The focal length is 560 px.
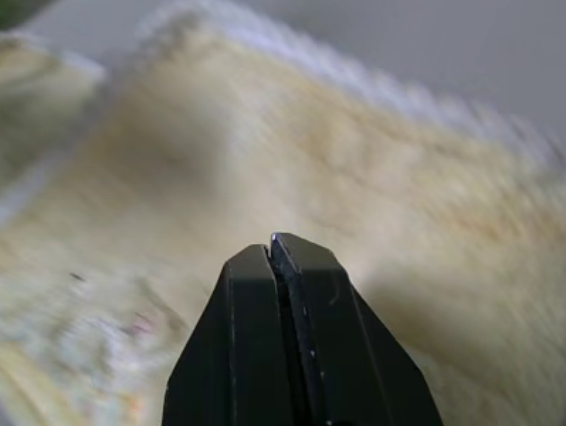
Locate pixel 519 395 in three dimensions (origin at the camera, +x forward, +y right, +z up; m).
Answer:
(0.094, 0.038, -0.030)

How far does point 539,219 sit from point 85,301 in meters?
0.097

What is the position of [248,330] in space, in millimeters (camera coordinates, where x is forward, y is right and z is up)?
(68, -4, -14)

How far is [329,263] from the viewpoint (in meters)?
0.082

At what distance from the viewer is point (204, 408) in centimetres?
6.1

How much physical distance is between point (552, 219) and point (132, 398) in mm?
83

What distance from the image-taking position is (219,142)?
0.157 meters

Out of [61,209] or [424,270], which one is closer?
[424,270]

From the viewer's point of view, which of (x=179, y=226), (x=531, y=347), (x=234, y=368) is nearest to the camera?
(x=234, y=368)

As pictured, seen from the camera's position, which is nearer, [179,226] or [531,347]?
[531,347]

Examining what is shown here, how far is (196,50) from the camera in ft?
0.562

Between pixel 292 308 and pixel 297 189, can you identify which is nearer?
pixel 292 308

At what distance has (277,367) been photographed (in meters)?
0.064

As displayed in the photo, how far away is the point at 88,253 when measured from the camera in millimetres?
141

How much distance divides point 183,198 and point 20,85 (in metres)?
0.130

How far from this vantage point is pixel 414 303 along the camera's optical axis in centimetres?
10.6

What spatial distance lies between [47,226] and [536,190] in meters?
0.120

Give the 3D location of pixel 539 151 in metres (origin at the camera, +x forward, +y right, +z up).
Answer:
(0.110, 0.047, 0.011)

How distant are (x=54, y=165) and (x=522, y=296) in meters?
0.134

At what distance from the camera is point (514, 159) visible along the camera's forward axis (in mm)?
110

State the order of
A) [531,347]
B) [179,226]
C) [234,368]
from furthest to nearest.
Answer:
1. [179,226]
2. [531,347]
3. [234,368]

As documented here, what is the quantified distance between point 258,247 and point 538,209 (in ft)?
0.165

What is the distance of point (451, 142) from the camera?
0.115 metres
